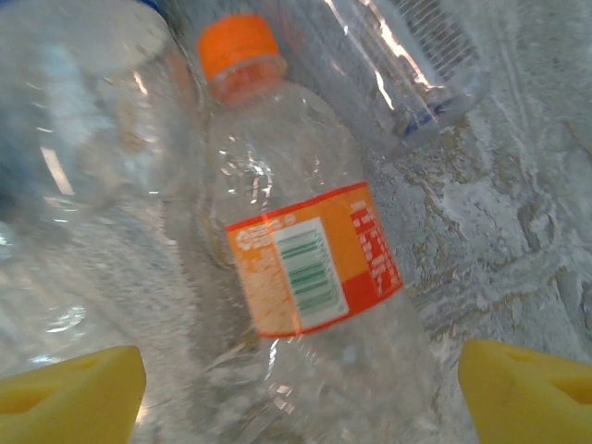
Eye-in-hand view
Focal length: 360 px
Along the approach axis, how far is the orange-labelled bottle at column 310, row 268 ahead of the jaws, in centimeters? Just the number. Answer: 2.8
